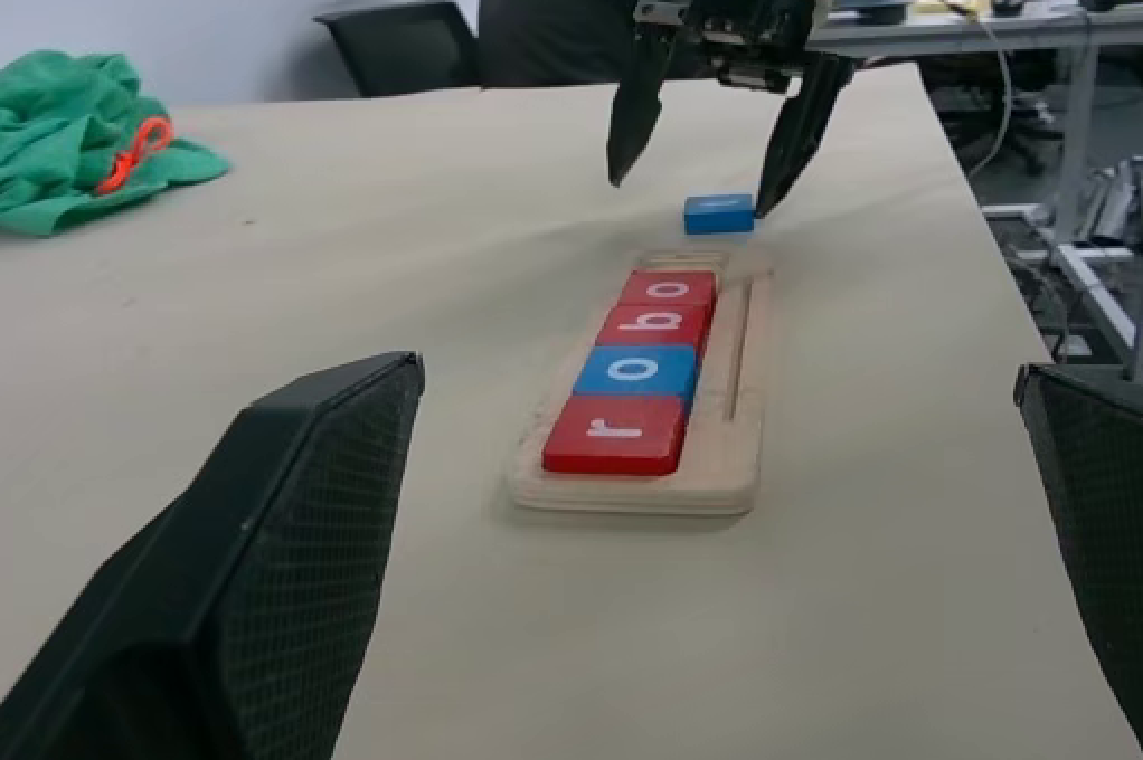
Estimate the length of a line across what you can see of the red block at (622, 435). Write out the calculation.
Real size: about 3.3 cm
Edge pixels: (551, 435), (683, 435)
Size in the image = 683 - 551 = 132 px
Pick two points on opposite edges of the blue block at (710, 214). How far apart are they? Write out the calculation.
Real size: about 2.9 cm
Edge pixels: (685, 214), (752, 214)
Size in the image = 752 - 685 = 67 px
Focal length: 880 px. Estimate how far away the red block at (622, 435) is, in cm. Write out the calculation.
Depth = focal length * real size / size in the image = 880 * 3.3 / 132 = 22.0 cm
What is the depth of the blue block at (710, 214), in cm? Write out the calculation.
Depth = focal length * real size / size in the image = 880 * 2.9 / 67 = 38.1 cm
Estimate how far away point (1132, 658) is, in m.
0.077
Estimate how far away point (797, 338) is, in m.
0.290
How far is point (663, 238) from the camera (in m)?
0.386
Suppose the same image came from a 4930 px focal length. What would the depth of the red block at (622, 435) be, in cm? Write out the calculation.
Depth = focal length * real size / size in the image = 4930 * 3.3 / 132 = 123.2 cm
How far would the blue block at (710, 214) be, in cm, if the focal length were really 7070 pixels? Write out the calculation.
Depth = focal length * real size / size in the image = 7070 * 2.9 / 67 = 306.0 cm
